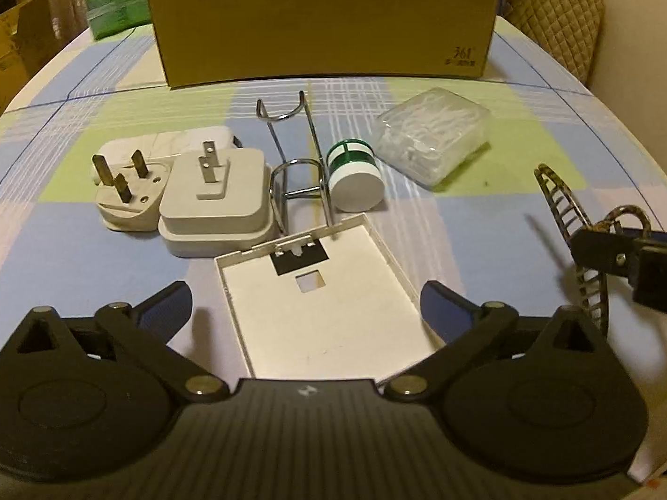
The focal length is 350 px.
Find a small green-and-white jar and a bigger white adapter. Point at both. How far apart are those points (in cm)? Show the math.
Small green-and-white jar: at (356, 177), depth ≈ 19.0 cm
Bigger white adapter: at (216, 205), depth ≈ 17.5 cm
Difference in the image plane ≈ 7.5 cm
Depth difference = 19.0 − 17.5 = 1.5 cm
Straight-line distance = √(difference in the image plane² + depth difference²) = √(7.5² + 1.5²) = 7.6 cm
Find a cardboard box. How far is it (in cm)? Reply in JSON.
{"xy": [321, 8], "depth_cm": 27.6}
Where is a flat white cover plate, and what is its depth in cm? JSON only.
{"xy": [316, 300], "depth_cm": 16.6}
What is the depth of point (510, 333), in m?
0.079
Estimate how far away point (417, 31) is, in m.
0.295
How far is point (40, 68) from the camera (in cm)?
87.8
